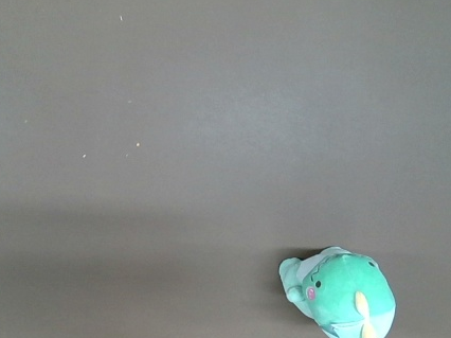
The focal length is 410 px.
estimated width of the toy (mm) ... 139
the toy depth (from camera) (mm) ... 463
